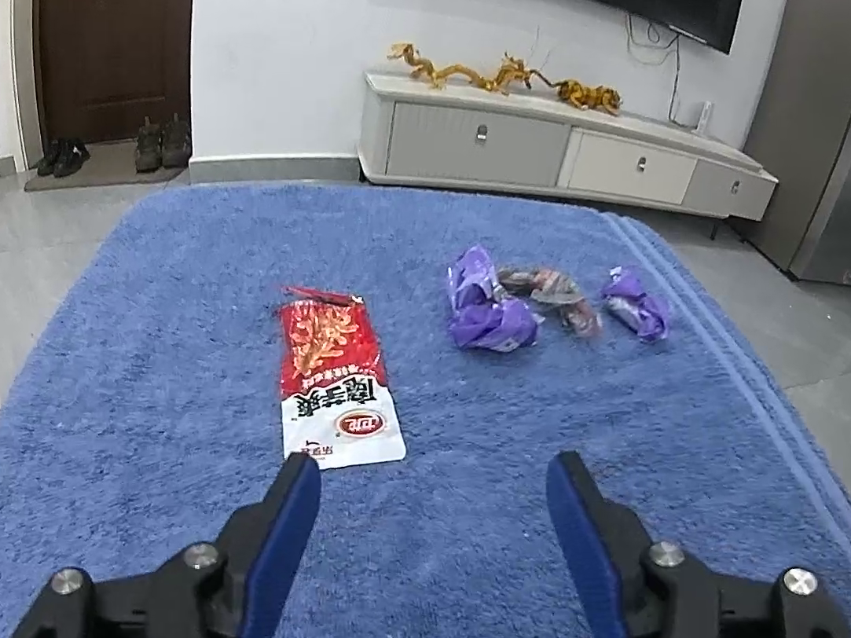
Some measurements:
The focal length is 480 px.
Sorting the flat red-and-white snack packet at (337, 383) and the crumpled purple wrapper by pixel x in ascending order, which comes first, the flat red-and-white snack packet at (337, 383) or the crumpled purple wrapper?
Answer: The flat red-and-white snack packet.
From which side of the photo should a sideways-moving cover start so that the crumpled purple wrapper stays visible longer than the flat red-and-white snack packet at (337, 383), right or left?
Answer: Left.
